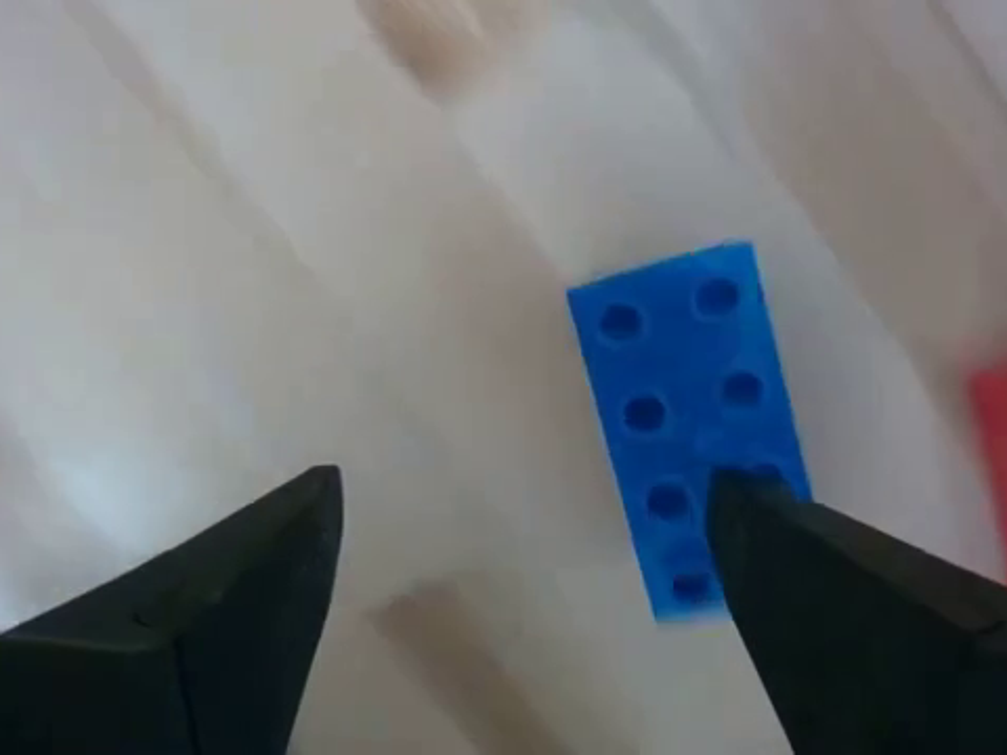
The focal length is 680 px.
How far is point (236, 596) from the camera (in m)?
0.068
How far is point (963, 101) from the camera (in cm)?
11.4
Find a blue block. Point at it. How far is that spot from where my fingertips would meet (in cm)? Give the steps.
Where the fingertips would meet: at (530, 498), depth ≈ 10.9 cm
Blue block: at (672, 315), depth ≈ 10.9 cm
Forward = object depth - fingertip depth = 10.9 - 10.9 = 0.0 cm
Right of the fingertips ≈ 2.3 cm
Down from the fingertips ≈ -2.9 cm
Total distance = √(forward² + right² + down²) = √(0.0² + 2.3² + (-2.9)²) = 3.7 cm
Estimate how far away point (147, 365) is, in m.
0.160
